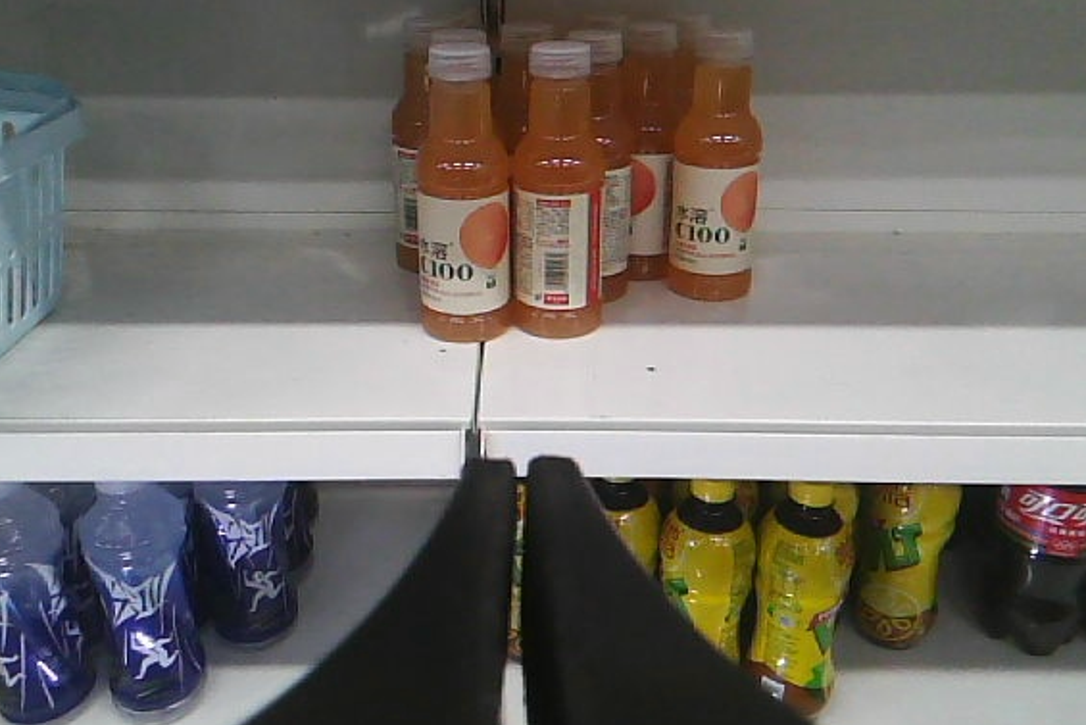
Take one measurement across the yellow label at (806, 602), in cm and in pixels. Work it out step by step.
Real size: about 5.5 cm
Endpoints: (758, 596), (838, 607)
Size in pixels = sqrt((838 - 758)^2 + (607 - 596)^2) = 81 px
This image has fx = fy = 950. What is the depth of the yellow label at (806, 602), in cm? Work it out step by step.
Distance from the camera = focal length * real size / size in pixels = 950 * 5.5 / 81 = 64.5 cm
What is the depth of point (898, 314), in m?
0.703
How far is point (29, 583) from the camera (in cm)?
68.0
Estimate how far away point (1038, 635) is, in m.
0.777
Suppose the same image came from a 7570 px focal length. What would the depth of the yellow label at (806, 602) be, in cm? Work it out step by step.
Distance from the camera = focal length * real size / size in pixels = 7570 * 5.5 / 81 = 514.0 cm
